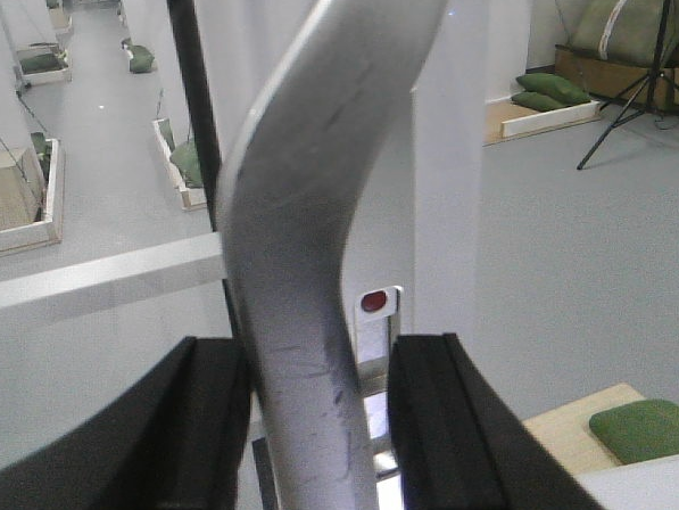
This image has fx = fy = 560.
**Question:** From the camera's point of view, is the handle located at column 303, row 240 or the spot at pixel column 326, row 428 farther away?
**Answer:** spot at pixel column 326, row 428

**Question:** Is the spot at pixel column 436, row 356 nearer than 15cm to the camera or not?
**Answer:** Yep

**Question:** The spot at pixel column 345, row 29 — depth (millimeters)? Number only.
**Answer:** 79

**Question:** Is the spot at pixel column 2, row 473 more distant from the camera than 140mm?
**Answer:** Nope

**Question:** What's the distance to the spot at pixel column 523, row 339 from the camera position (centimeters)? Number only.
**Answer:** 159.0

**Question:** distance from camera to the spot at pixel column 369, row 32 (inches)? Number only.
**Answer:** 3.2

